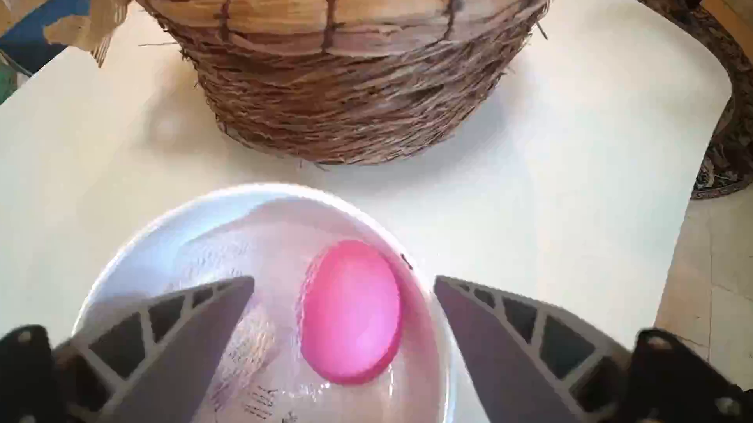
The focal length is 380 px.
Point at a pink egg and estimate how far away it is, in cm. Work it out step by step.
Position in the image: (351, 314)
Endpoints: (347, 385), (355, 240)
Size in pixels = √((355 − 347)² + (385 − 240)²) = 145 px
Actual size ≈ 5.1 cm
Distance = focal length × actual size / size in pixels = 380 × 5.1 / 145 = 13.4 cm
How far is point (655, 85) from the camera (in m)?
0.262
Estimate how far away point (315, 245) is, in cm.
16.1
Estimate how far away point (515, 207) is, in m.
0.210
